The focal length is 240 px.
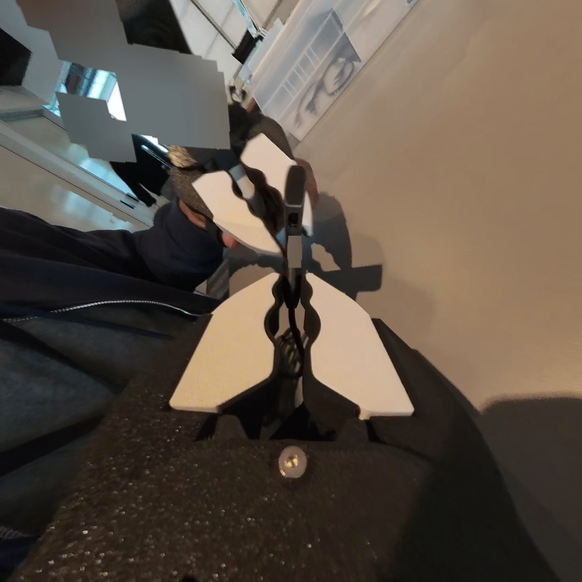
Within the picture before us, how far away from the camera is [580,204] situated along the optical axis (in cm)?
11.1

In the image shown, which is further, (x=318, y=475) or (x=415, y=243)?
(x=415, y=243)

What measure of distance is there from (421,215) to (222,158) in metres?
0.158

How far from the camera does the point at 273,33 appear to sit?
4.947 feet

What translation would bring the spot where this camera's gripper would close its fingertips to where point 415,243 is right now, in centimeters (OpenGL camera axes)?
(8.4, 2.4, -2.2)

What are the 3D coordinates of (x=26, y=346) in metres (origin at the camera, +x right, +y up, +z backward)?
(-0.206, -0.043, -0.190)

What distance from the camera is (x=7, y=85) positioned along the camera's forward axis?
281.7 centimetres

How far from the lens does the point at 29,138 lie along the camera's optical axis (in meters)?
2.615

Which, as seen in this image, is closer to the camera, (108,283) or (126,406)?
(126,406)

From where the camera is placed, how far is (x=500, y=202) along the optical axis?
0.137 metres

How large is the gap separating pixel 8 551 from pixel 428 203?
0.321m

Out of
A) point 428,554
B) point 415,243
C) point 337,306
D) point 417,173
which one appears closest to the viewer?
point 428,554

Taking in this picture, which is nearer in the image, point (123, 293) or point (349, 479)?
point (349, 479)

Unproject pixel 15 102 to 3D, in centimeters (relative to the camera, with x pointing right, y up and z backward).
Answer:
(-302.1, 206.8, -267.6)

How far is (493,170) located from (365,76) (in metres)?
0.304

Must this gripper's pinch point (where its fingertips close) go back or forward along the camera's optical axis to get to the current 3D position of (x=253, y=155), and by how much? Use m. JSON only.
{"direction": "forward", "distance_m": 0.038}

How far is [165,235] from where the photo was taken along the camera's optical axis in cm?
32.5

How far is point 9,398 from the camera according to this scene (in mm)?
172

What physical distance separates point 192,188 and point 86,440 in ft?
0.667

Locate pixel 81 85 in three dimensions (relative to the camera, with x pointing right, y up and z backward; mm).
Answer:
(-3342, 3274, -3899)

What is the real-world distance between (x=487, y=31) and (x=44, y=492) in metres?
0.471

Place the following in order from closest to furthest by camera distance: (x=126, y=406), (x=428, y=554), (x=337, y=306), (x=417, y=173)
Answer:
(x=428, y=554) < (x=126, y=406) < (x=337, y=306) < (x=417, y=173)

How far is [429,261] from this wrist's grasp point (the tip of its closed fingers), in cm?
8.7

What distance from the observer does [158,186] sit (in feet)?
8.228

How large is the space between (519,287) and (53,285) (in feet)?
1.157

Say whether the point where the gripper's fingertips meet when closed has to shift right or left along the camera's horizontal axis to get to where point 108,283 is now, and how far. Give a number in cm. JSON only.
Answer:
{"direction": "left", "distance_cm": 20.2}

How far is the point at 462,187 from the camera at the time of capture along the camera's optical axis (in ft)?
0.521
